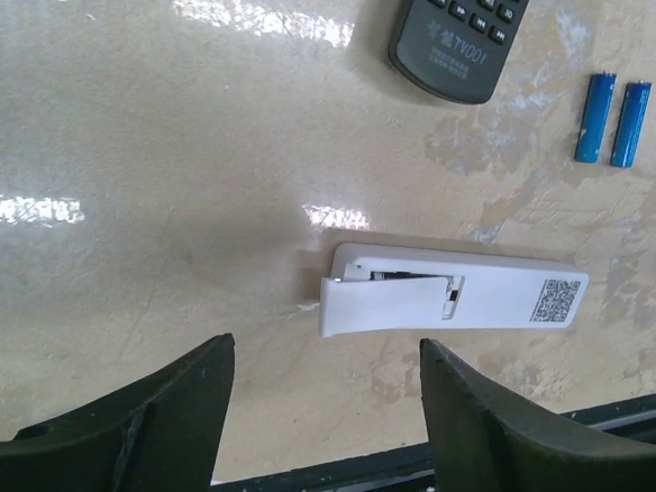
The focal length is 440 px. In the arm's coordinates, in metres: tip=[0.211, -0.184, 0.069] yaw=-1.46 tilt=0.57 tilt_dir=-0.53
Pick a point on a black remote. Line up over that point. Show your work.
Black remote: pixel (451, 47)
Where the gripper would land: (284, 280)
Error right in the picture: about 0.059 m
Error up in the picture: about 0.095 m
Picture right, in the arm's axes = (cos(yaw), sin(yaw)) = (cos(-1.46), sin(-1.46)) = (0.111, -0.994)
Picture up, in the arm's axes = (-sin(yaw), cos(yaw)) = (0.994, 0.111)
Move = error right * picture right + error up * picture up = 0.059 * (0.111, -0.994) + 0.095 * (0.994, 0.111) = (0.101, -0.048) m
New position = tip + move = (0.211, -0.184) + (0.101, -0.048) = (0.312, -0.232) m
Length of the move = sqrt(0.101^2 + (-0.048)^2) = 0.112 m
Lined up to begin with (within 0.02 m)? 0.112 >= 0.02, so no
